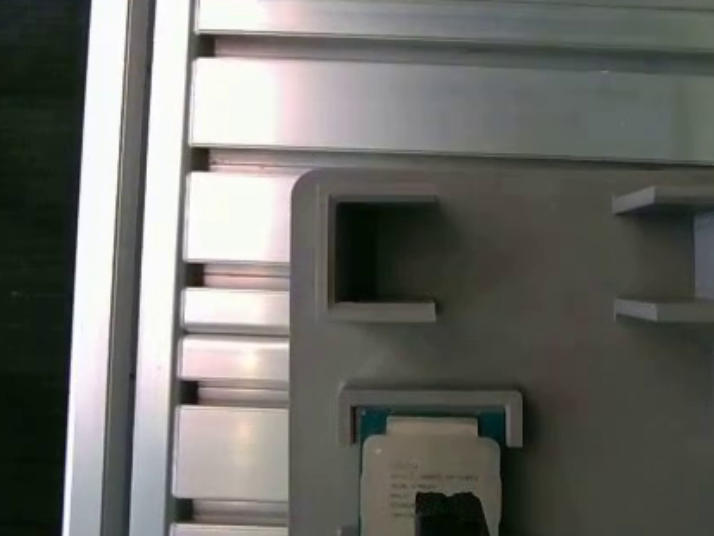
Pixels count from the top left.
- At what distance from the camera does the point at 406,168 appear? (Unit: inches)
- around 9.2 inches
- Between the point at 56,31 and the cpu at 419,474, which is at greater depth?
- the point at 56,31
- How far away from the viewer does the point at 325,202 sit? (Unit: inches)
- around 7.5 inches
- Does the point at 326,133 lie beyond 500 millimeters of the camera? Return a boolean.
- false
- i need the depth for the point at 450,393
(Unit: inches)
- around 8.4 inches
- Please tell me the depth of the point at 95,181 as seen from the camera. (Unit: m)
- around 0.241 meters
